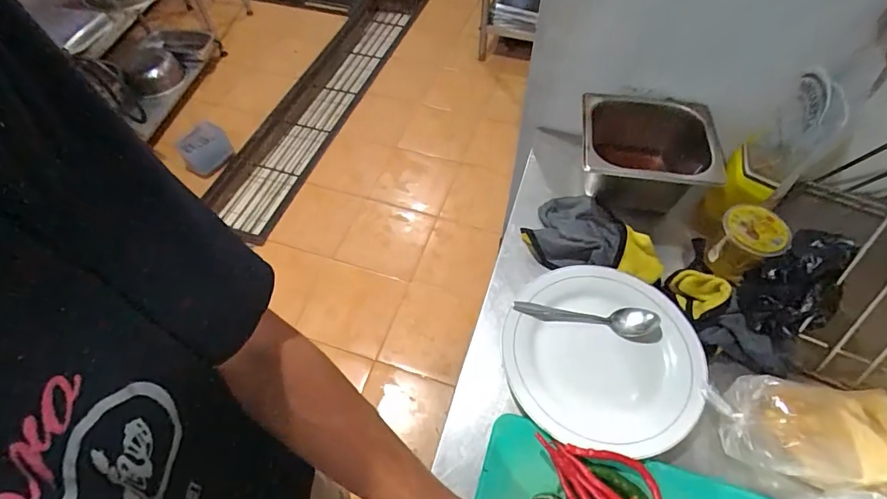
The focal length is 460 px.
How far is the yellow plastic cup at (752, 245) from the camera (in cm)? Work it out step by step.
Edges: (706, 266), (781, 218)
True span: about 10.6 cm
Span in pixels = sqrt((781 - 706)^2 + (266 - 218)^2) = 89 px
Distance = focal length * true span / span in pixels = 460 * 10.6 / 89 = 54.8 cm
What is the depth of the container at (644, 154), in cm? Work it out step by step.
Edges: (582, 155), (723, 156)
True span: about 19.7 cm
Span in pixels = sqrt((723 - 582)^2 + (156 - 155)^2) = 141 px
Distance = focal length * true span / span in pixels = 460 * 19.7 / 141 = 64.3 cm
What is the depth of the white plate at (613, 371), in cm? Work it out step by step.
Edges: (502, 361), (706, 361)
True span: about 23.5 cm
Span in pixels = 706 - 502 = 204 px
Distance = focal length * true span / span in pixels = 460 * 23.5 / 204 = 53.0 cm
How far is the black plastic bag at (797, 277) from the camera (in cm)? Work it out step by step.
Edges: (749, 326), (854, 242)
True span: about 14.6 cm
Span in pixels = sqrt((854 - 749)^2 + (326 - 242)^2) = 134 px
Distance = focal length * true span / span in pixels = 460 * 14.6 / 134 = 50.1 cm
